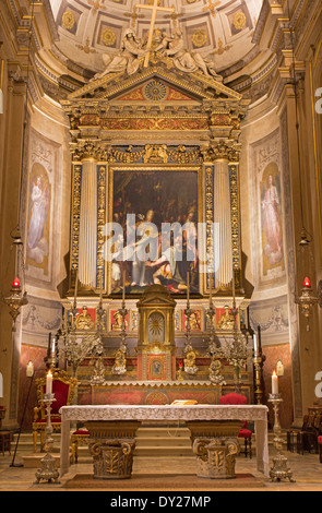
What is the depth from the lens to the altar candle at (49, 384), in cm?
632.0
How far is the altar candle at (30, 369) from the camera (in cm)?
1094.5
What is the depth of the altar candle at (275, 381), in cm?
618.8
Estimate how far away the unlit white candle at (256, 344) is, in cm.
1129.7
